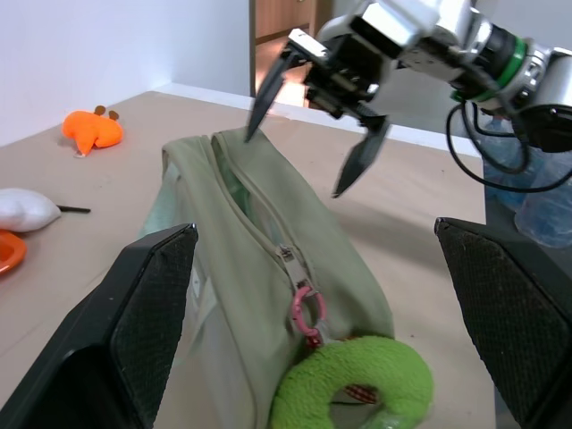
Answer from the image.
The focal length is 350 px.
From where the camera sits, does point (190, 191) lie nearer than point (280, 340)? Answer: Nope
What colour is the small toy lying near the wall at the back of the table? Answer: It is orange.
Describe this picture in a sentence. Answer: A robot arm with a two-fingered gripper reaches over a zippered fabric bag on a table, with some soft toys and other items nearby.
Is it point (129, 307) or the pink clasp at (306, 309) that's farther from the camera? Answer: The pink clasp at (306, 309)
the depth at point (274, 154)? A rough figure will do. Answer: Approximately 11in
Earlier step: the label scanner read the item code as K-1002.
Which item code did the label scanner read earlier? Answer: K-1002
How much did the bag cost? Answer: The photo can't show that.
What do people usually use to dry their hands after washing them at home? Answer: A towel
